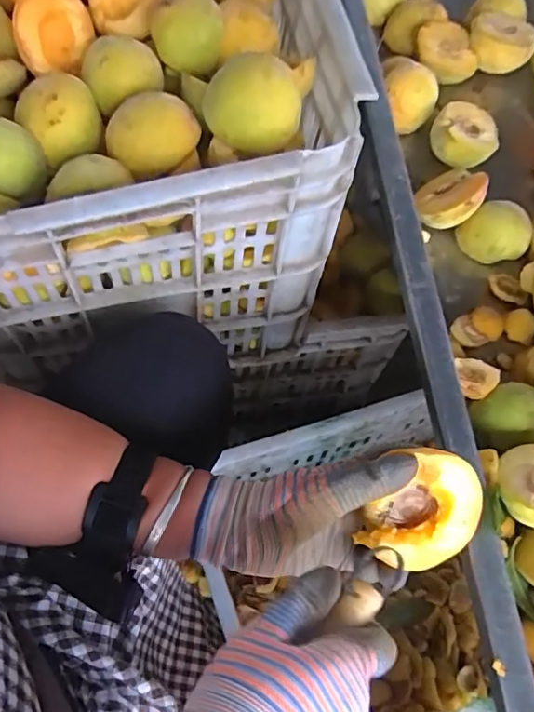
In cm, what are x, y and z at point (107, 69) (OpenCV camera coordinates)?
(-12.4, -20.4, 43.8)

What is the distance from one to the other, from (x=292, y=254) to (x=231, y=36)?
171mm

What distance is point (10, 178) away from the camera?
1.280 feet

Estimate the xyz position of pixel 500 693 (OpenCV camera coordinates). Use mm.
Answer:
(140, 209, 320)

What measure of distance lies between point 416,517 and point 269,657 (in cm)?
16.2

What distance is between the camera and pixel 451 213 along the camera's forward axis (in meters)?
0.54

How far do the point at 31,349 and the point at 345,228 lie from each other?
0.47m

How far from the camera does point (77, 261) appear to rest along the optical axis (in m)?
0.41

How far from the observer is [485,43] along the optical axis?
673 mm

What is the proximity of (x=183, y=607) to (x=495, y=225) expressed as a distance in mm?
468

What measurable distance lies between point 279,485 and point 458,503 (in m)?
0.11

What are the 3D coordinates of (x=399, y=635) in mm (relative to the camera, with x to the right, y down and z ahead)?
(140, 307, 566)

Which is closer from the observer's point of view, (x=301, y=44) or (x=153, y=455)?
(x=153, y=455)

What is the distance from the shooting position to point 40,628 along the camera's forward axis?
325 mm

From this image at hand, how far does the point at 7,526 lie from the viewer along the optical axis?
0.32 m

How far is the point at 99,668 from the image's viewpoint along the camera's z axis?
0.33 meters

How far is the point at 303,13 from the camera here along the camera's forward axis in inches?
19.73

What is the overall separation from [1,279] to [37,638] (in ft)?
0.87

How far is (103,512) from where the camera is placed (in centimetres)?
32.7
